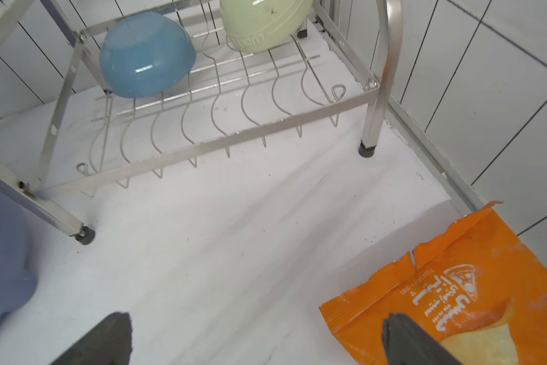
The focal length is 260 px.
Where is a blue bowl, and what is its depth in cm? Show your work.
Position in the image: (146, 51)
Endpoints: (104, 77), (185, 32)
Size in the image = sqrt((185 - 104)^2 + (77 - 32)^2) = 93 px
True size: about 10.4 cm
Distance = focal length * true size / size in the image = 260 * 10.4 / 93 = 29.1 cm
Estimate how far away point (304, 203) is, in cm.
26.4
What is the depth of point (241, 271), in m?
0.237
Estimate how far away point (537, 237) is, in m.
0.237
